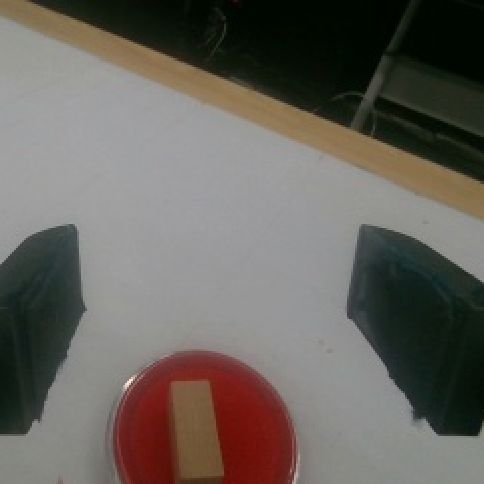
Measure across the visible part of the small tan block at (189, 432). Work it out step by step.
Real size ≈ 1.5 cm
Opposite edges: (174, 434), (216, 431)
Apparent size = √((216 - 174)² + (434 - 431)²) = 42 px
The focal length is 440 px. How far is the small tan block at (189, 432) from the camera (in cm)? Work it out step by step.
Distance = focal length × real size / apparent size = 440 × 1.5 / 42 = 15.7 cm
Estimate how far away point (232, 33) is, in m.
1.755
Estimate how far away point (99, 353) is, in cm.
21.4
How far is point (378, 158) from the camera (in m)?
0.412
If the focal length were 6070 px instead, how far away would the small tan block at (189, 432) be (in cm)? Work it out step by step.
Distance = focal length × real size / apparent size = 6070 × 1.5 / 42 = 216.8 cm
